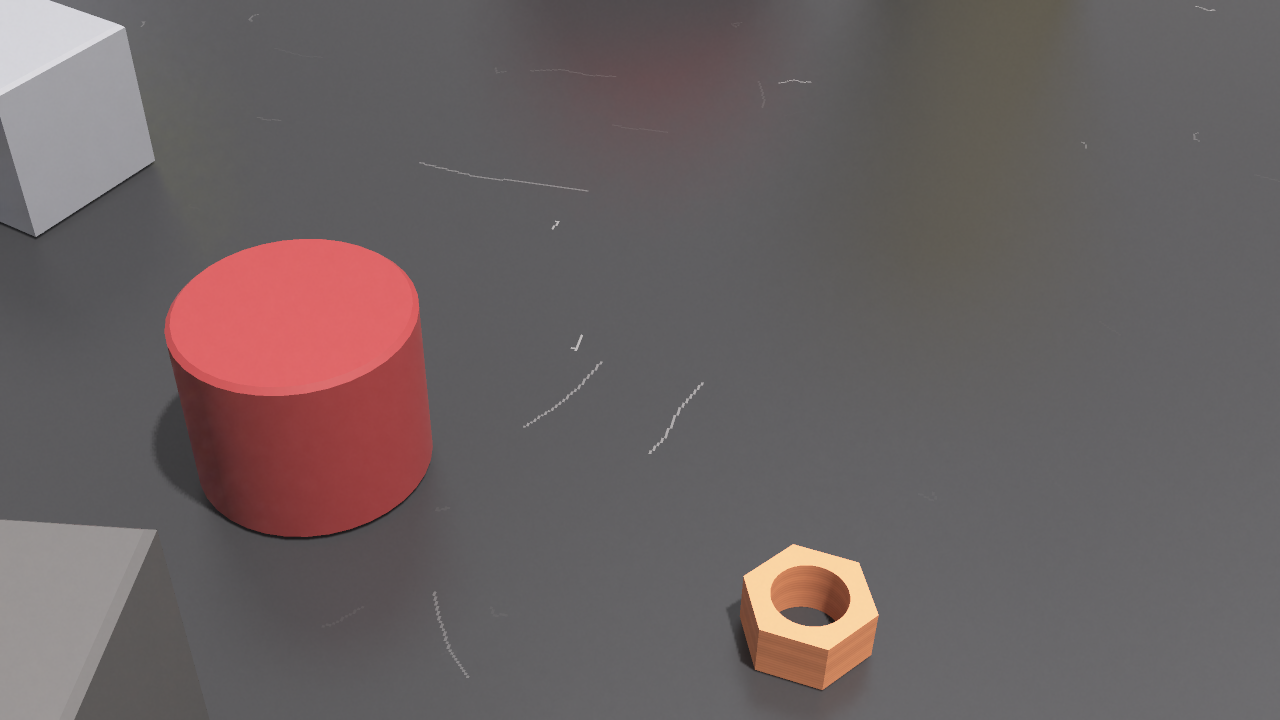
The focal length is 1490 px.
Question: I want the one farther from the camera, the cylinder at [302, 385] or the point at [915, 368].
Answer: point at [915, 368]

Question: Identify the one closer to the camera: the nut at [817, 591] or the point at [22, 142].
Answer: nut at [817, 591]

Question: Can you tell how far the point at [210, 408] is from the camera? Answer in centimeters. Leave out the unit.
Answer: 20.2

